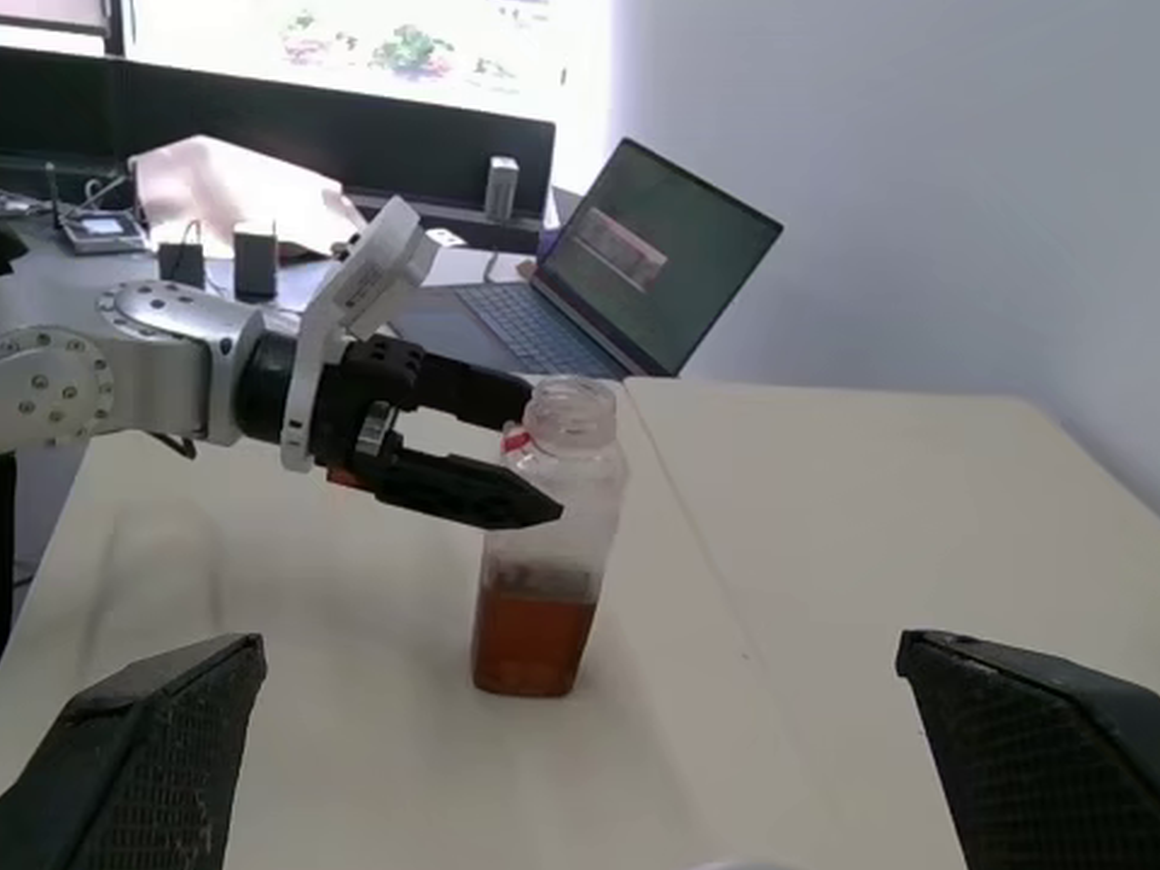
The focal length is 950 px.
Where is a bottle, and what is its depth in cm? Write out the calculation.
Pixel: (540, 573)
Opposite edges: (524, 695), (578, 381)
Size in the image = √((578 − 524)² + (695 − 381)²) = 319 px
Physical size ≈ 14.4 cm
Depth = focal length × physical size ÷ size in the image = 950 × 14.4 ÷ 319 = 42.9 cm
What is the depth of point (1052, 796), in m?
0.076
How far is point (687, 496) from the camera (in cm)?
60.3
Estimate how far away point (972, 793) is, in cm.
8.9
